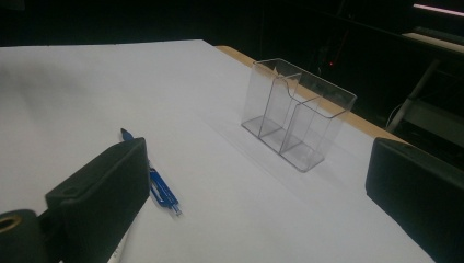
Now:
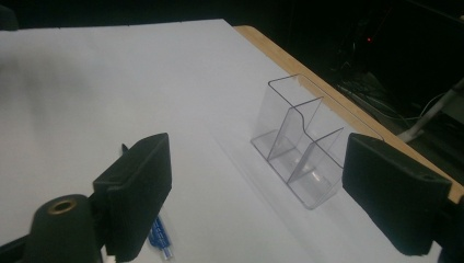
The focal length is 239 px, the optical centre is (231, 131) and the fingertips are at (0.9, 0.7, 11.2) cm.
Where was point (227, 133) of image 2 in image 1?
[218, 120]
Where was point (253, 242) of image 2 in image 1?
[255, 199]
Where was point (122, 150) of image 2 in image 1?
[121, 134]
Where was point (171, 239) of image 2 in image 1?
[177, 198]
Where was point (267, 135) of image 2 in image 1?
[255, 120]
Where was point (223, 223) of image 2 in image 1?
[225, 186]
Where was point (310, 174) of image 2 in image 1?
[298, 145]
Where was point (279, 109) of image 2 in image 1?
[263, 95]
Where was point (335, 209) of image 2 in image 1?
[325, 171]
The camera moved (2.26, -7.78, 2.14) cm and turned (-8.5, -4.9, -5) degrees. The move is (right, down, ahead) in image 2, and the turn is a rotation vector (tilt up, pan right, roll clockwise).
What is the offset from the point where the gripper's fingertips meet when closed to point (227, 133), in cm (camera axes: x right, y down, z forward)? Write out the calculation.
Match in image 1: (218, 120)
Lens distortion: small
Corrected for the turn = (218, 120) rotated by (8.5, 4.9, 5) degrees = (241, 84)
Shift in y = 84 - 133 = -49 px
Pixels from centre = 84 - 131 = -47 px
Depth = (focal length * move down - pixels from centre * move ahead) / shift = (239 * (-7.78) - (-47) * 2.14) / (-49) = (-1859.42 - (-100.58)) / (-49) = -1758.84 / (-49) = 35.9 cm
Right of the camera = (x - centre x) * depth / focal length = (227 - 231) * 35.9 / 239 = -0.6 cm
Down from the camera = (y - centre y) * depth / focal length = (133 - 131) * 35.9 / 239 = 0.3 cm
Offset = (right, down, depth) - fingertips = (-0.6, 0.3, 35.9) - (0.9, 0.7, 11.2) = (-1.5, -0.4, 24.7) cm
Between the fingers? no
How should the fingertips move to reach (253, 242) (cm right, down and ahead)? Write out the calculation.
Match in image 1: (255, 199)
Lens distortion: small
Corrected for the turn = (255, 199) rotated by (8.5, 4.9, 5) degrees = (270, 165)
Shift in y = 165 - 242 = -77 px
Pixels from centre = 165 - 131 = 34 px
Depth = (focal length * move down - pixels from centre * move ahead) / shift = (239 * (-7.78) - 34 * 2.14) / (-77) = (-1859.42 - 72.76) / (-77) = -1932.18 / (-77) = 25.1 cm
Right of the camera = (x - centre x) * depth / focal length = (253 - 231) * 25.1 / 239 = 2.3 cm
Down from the camera = (y - centre y) * depth / focal length = (242 - 131) * 25.1 / 239 = 11.7 cm
Offset = (right, down, depth) - fingertips = (2.3, 11.7, 25.1) - (0.9, 0.7, 11.2) = (1.4, 11.0, 13.9) cm
Between the fingers? no
